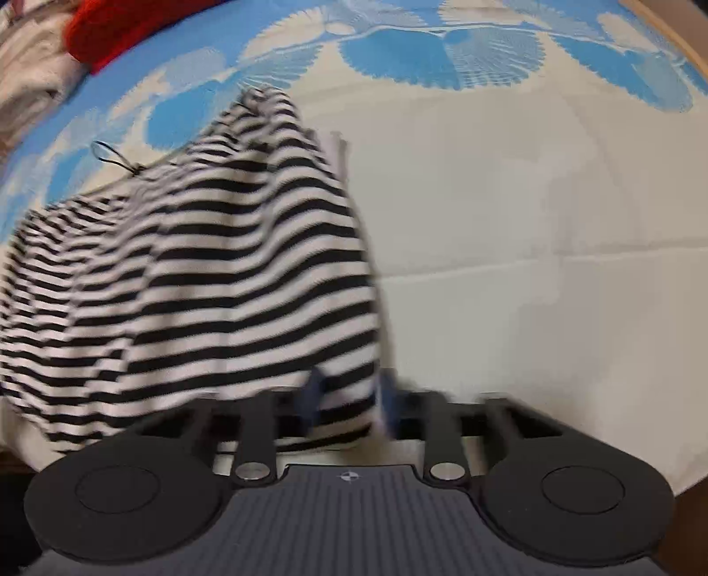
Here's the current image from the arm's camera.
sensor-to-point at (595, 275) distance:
19 centimetres
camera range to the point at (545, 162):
23 centimetres
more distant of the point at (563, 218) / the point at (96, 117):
the point at (96, 117)
